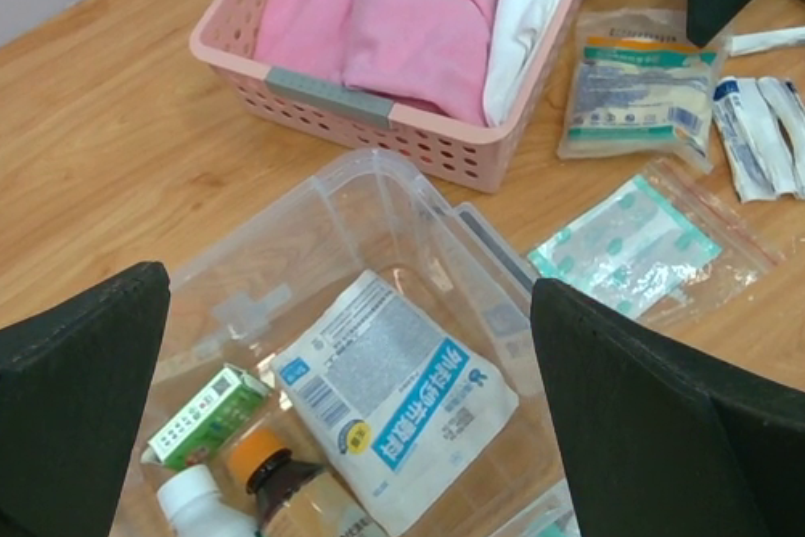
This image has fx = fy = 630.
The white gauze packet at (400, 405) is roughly 10.8 cm across.
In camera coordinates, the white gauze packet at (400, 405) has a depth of 33.1 cm.
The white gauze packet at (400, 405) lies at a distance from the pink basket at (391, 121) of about 15.2 cm.
